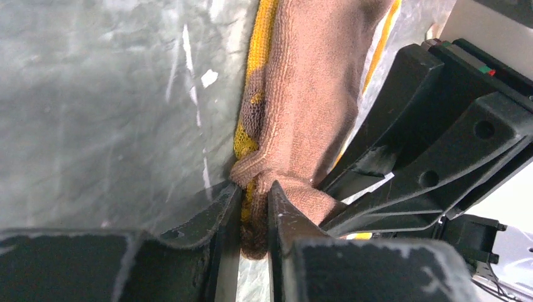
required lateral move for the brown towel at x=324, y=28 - right
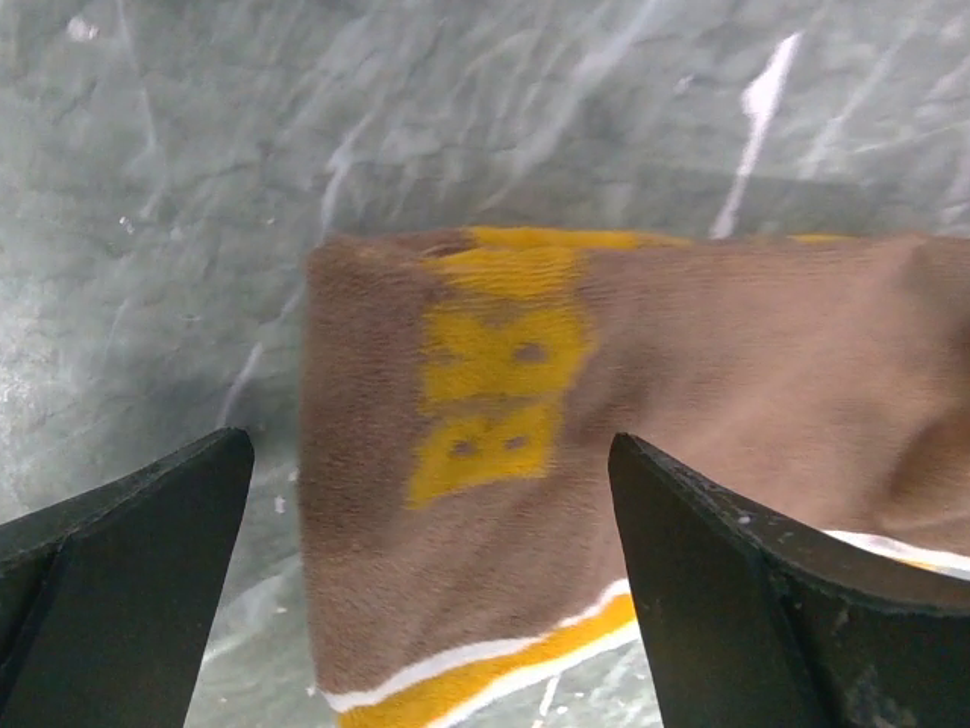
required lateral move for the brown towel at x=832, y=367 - right
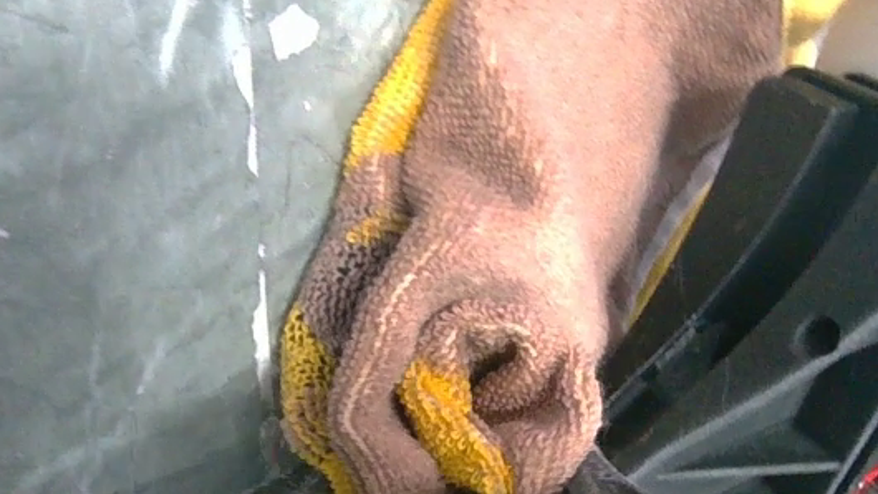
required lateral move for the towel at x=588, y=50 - right
